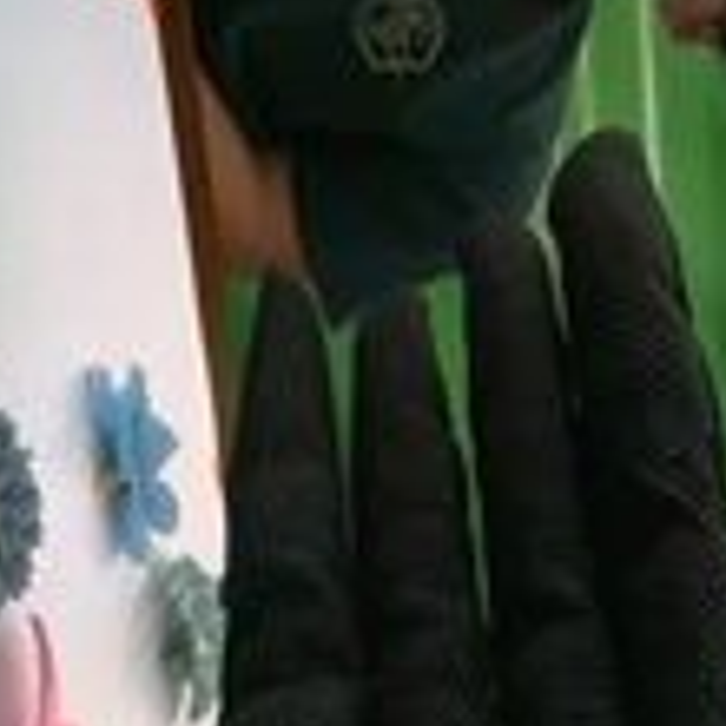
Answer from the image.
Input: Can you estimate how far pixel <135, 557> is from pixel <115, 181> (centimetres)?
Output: approx. 10.2 centimetres
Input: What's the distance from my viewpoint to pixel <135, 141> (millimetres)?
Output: approx. 397 millimetres
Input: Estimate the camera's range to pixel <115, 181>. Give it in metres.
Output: approx. 0.370 metres
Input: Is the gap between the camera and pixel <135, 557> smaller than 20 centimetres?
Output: no
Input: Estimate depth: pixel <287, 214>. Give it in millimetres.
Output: approx. 722 millimetres
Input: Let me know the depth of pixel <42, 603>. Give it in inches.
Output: approx. 11.0 inches
